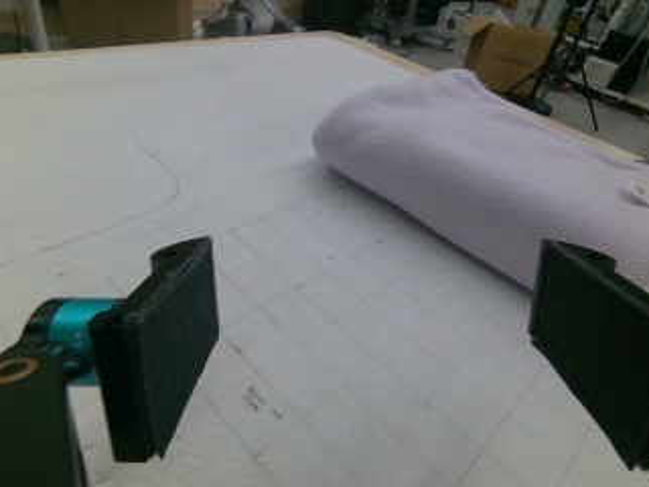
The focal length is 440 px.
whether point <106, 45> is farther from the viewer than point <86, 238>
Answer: Yes.
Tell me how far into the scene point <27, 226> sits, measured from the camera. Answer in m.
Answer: ~0.199 m.
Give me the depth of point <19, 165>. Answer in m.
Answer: ~0.233 m.
